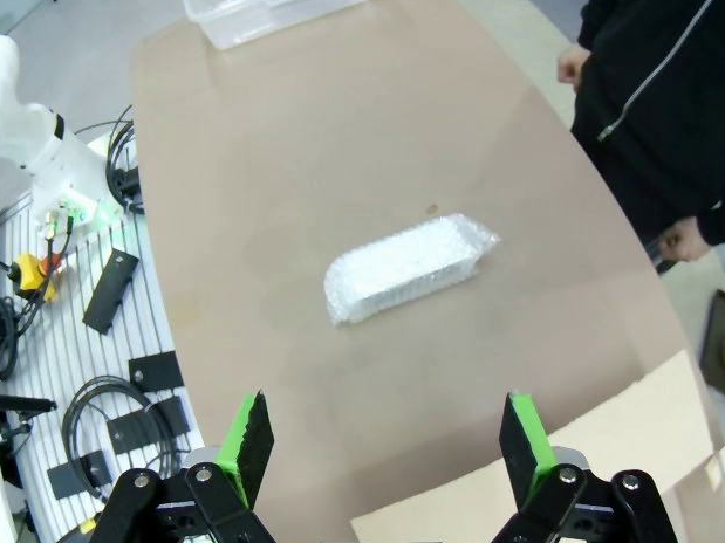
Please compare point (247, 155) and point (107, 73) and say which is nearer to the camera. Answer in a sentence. Between point (107, 73) and point (247, 155), the nearer to the camera turns out to be point (247, 155).
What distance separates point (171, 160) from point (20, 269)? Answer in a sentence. The segment joining point (171, 160) and point (20, 269) has a length of 0.400 m.
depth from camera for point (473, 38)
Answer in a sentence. Measured from the camera, point (473, 38) is 0.602 m away.
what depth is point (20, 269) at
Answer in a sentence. Measured from the camera, point (20, 269) is 0.620 m away.
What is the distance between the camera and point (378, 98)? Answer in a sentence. The distance from the camera to point (378, 98) is 0.573 m.
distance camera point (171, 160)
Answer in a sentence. Seen from the camera, point (171, 160) lies at a depth of 0.573 m.
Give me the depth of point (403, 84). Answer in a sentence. From the viewpoint of this photo, point (403, 84) is 0.578 m away.
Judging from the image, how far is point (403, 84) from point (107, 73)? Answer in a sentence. The distance from point (403, 84) to point (107, 73) is 2.178 m.
